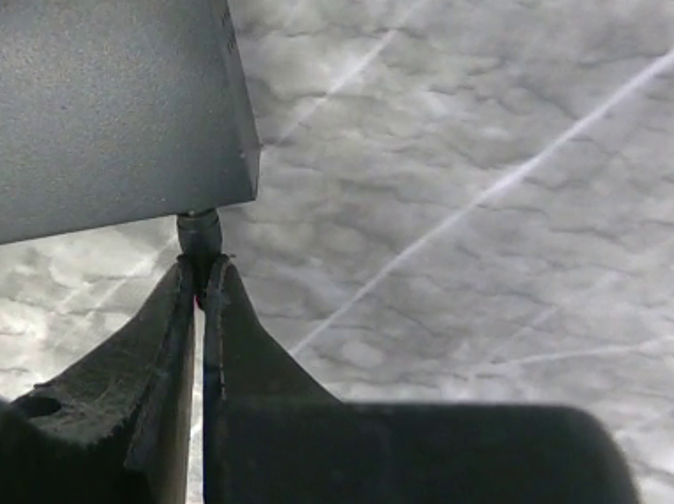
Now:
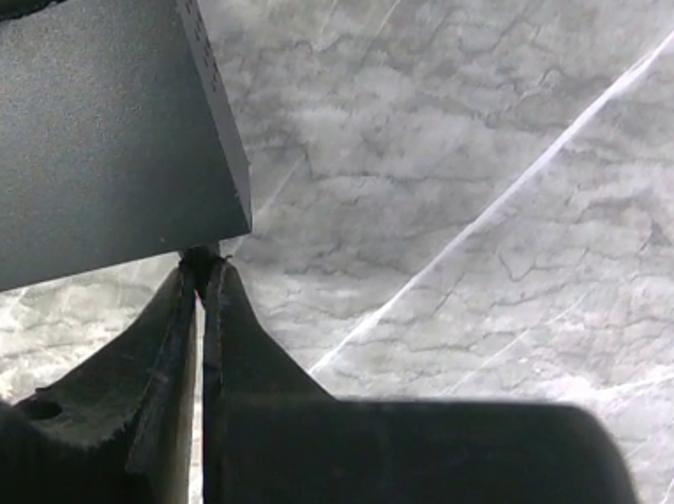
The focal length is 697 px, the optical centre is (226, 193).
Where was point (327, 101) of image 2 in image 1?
out of view
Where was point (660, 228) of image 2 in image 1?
out of view
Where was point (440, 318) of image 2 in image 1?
[595, 187]
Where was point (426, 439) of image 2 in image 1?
on the gripper
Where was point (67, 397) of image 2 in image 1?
on the gripper
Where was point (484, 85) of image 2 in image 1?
out of view
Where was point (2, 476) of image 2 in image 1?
on the gripper
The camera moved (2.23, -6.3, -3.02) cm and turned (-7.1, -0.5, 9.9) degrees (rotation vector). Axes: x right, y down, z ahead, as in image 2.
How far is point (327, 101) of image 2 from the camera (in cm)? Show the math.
In image 1: out of view, so can't triangulate
Depth by eye ≈ 14.1 cm
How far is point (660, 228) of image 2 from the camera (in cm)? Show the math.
In image 1: out of view, so can't triangulate
Depth by eye ≈ 15.7 cm
